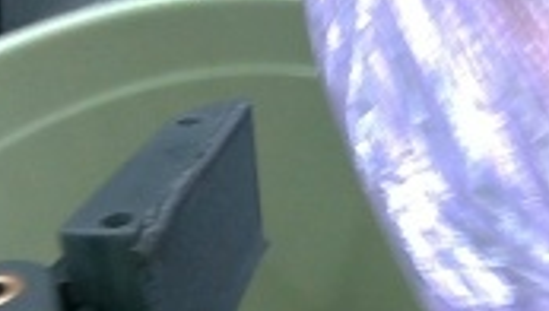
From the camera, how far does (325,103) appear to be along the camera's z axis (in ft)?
0.869

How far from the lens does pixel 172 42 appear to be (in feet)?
0.844

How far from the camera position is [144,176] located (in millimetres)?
87

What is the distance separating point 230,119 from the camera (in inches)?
3.97

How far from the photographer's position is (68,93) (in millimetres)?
260

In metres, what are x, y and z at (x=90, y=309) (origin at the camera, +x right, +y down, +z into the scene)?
(-0.018, 0.016, 0.078)

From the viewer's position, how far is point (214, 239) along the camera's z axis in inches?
3.63

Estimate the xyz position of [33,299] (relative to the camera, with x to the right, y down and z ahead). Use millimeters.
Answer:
(-23, 14, 74)

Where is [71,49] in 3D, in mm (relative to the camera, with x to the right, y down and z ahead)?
(-67, -37, 254)

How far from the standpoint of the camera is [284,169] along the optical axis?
29.1 centimetres

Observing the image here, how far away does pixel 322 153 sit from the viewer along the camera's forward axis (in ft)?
0.927

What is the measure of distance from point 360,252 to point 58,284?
24.7cm

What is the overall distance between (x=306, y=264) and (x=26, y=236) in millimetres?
119

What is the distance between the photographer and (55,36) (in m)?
0.251
